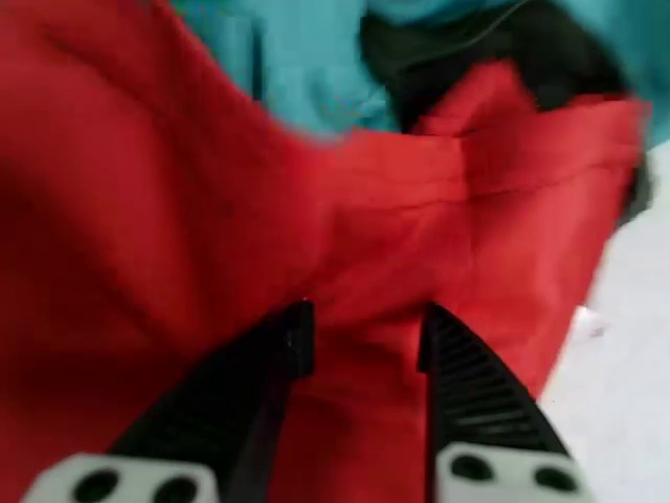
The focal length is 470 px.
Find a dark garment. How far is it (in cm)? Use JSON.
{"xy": [420, 60], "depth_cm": 13.8}
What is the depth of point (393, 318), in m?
0.141
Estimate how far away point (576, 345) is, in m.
0.166
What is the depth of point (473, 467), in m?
0.077
